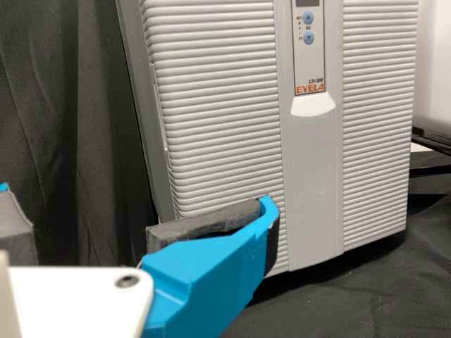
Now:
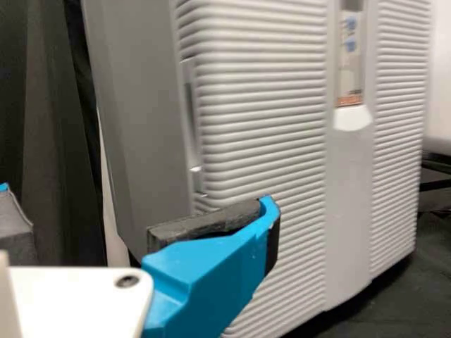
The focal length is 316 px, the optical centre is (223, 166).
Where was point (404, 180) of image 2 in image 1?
[386, 161]
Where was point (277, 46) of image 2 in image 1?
[225, 48]
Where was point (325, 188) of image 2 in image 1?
[283, 167]
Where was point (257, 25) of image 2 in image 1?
[204, 34]
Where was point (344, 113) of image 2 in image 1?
[303, 100]
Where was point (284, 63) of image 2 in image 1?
[233, 62]
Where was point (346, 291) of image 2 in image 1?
[313, 258]
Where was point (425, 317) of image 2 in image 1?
[395, 291]
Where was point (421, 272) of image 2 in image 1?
[411, 251]
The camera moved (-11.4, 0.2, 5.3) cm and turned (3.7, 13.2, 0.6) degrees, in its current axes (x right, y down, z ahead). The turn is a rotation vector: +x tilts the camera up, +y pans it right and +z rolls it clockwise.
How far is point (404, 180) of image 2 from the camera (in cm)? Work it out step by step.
Same point in image 1: (386, 161)
Lens distortion: small
Without the rotation = (386, 161) rotated by (-3.7, -13.2, -0.6) degrees = (302, 180)
Parallax in x = 302 - 404 = -102 px
Pixels from centre = 302 - 223 = 79 px
Depth = (focal length × move right - pixels from centre × move ahead) / parallax = (316 × (-11.4) - 79 × 5.3) / (-102) = (-3602.4 - 418.7) / (-102) = -4021.1 / (-102) = 39.4 cm
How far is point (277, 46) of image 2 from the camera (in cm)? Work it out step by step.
Same point in image 1: (225, 48)
Lens distortion: small
Without the rotation = (225, 48) rotated by (-3.7, -13.2, -0.6) degrees = (151, 68)
Parallax in x = 151 - 277 = -126 px
Pixels from centre = 151 - 223 = -72 px
Depth = (focal length × move right - pixels from centre × move ahead) / parallax = (316 × (-11.4) - (-72) × 5.3) / (-126) = (-3602.4 - (-381.6)) / (-126) = -3220.8 / (-126) = 25.6 cm
